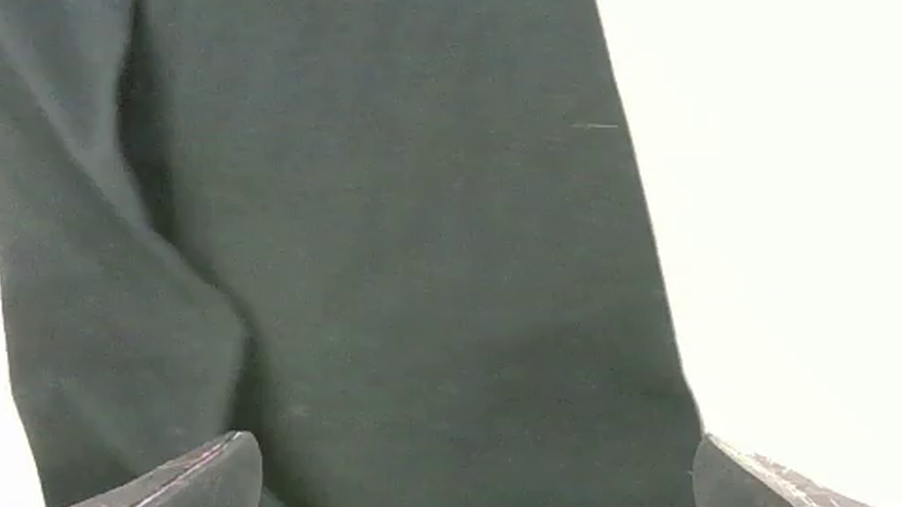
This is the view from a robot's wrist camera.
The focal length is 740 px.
- How far left or right should I steer the arm to line up with the black t-shirt seen at [390, 240]?
a: 28 mm left
b: 28 mm right
- a
- How far does the TCP still need to travel forward to reach the level of the black t-shirt seen at [390, 240]?
a: 115 mm
b: 58 mm
- a
